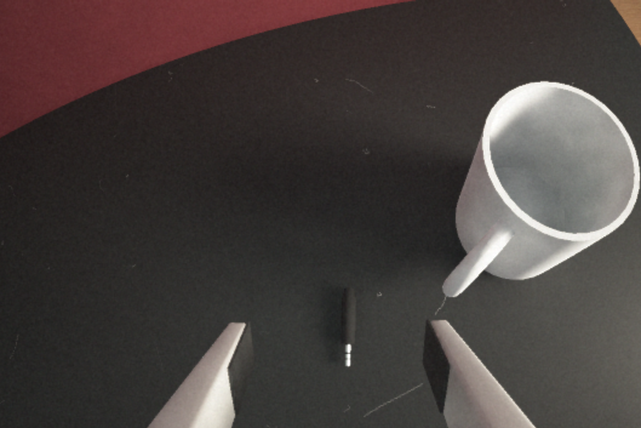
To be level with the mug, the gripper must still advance 0.136 meters.
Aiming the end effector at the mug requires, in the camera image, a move up.
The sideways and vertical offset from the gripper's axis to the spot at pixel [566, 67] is 0.191 meters right and 0.126 meters up.
